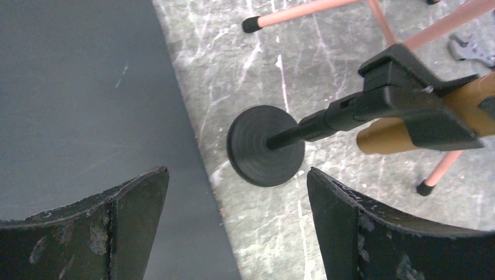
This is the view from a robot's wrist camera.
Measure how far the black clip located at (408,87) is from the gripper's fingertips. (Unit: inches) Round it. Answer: 4 in
